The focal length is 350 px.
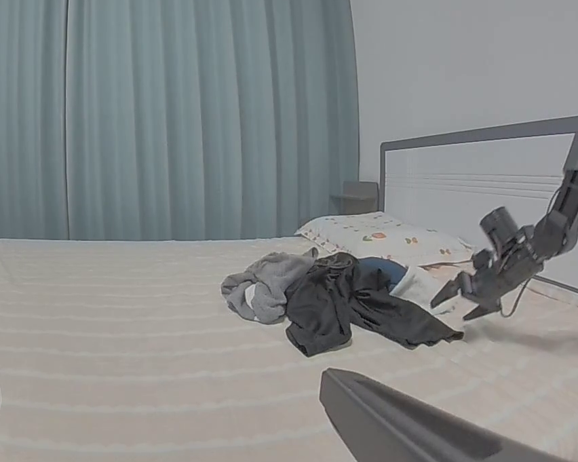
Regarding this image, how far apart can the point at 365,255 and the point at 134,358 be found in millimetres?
834

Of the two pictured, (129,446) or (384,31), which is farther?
(384,31)

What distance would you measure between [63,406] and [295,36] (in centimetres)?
209.9

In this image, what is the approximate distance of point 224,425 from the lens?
16.37 inches

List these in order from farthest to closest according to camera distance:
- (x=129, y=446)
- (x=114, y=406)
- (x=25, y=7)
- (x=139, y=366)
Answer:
(x=25, y=7) → (x=139, y=366) → (x=114, y=406) → (x=129, y=446)

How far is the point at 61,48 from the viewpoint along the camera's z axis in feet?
5.00

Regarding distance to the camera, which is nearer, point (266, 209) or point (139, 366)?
point (139, 366)

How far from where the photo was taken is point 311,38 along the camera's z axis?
1.96m

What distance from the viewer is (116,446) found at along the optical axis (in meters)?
0.34

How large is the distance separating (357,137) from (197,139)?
3.111 feet

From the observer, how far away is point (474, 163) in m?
1.24

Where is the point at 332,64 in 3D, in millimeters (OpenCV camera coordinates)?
(298, -960, 2022)

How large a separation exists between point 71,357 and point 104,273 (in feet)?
1.72

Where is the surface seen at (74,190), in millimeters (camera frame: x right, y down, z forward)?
(-1159, -221, 1677)

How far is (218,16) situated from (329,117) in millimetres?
861

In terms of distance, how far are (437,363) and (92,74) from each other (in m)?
1.97

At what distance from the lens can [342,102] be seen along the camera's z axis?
6.805ft

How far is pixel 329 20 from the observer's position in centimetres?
197.0

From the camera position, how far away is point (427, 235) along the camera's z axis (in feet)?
4.15

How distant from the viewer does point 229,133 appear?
1889 millimetres

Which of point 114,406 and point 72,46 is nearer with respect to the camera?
point 114,406

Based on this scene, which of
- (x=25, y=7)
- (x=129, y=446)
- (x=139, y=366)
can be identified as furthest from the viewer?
(x=25, y=7)

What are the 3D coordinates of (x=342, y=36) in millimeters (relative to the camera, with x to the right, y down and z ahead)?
(383, -1136, 2006)
